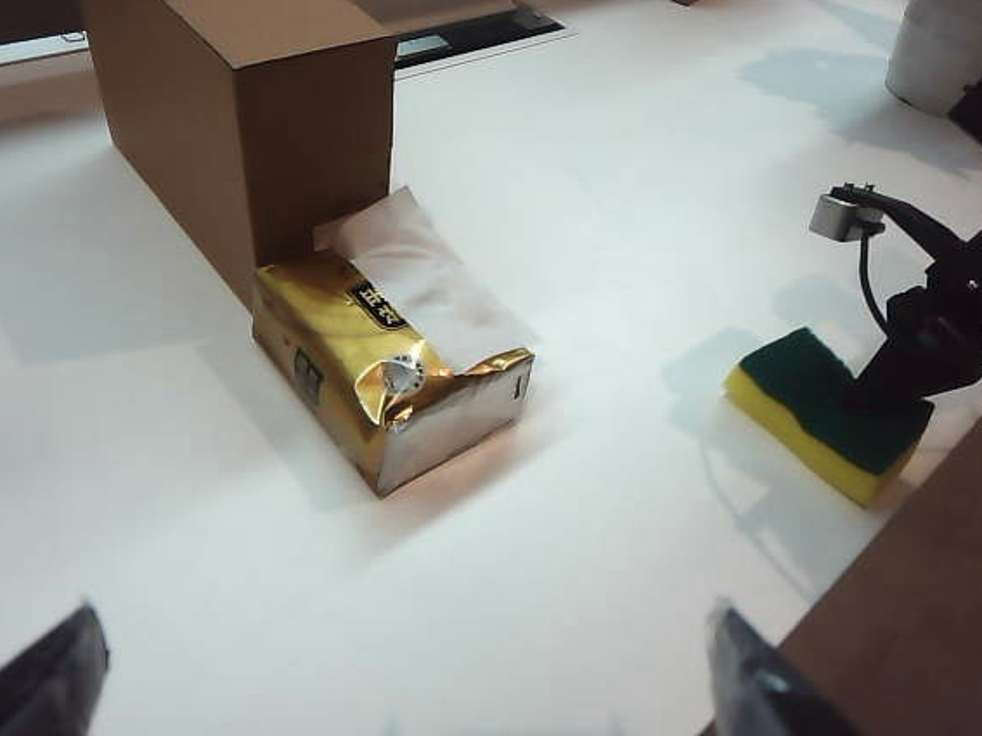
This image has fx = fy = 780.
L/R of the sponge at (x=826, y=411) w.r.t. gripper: Right
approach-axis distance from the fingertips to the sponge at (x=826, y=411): 0.32m
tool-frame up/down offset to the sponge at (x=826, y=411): Down: 0.19m
